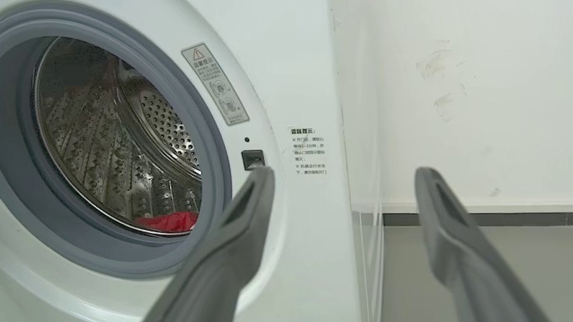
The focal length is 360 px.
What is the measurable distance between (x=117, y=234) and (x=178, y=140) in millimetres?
357

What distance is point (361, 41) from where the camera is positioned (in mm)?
481

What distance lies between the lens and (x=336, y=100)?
311 mm

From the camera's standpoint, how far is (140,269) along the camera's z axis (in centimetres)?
50.6

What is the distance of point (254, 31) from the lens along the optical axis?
1.005 feet

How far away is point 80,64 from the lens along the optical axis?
737 millimetres

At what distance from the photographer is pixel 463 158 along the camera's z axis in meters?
0.90

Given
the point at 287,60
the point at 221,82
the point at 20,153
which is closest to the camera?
the point at 287,60

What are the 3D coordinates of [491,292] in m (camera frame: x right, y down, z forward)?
(0.041, 0.027, 0.067)

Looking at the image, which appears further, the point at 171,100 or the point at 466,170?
the point at 466,170

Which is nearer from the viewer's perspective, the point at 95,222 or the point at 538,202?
the point at 95,222

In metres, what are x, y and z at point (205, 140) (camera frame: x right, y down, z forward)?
(-0.082, -0.022, 0.385)

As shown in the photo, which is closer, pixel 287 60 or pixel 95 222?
pixel 287 60

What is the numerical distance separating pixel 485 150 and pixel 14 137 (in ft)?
3.10

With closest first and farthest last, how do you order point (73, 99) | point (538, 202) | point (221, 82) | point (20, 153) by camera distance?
point (221, 82)
point (20, 153)
point (73, 99)
point (538, 202)

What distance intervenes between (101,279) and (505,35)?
0.92 metres

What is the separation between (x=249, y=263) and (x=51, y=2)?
407mm

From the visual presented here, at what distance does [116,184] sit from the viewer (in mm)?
815

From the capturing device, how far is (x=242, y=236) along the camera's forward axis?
3.41 inches

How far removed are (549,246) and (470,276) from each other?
3.296 feet

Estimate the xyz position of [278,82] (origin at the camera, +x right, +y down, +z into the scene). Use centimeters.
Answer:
(-0.7, -7.0, 31.8)

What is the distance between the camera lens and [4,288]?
57.4 centimetres

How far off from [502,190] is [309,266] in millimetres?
749
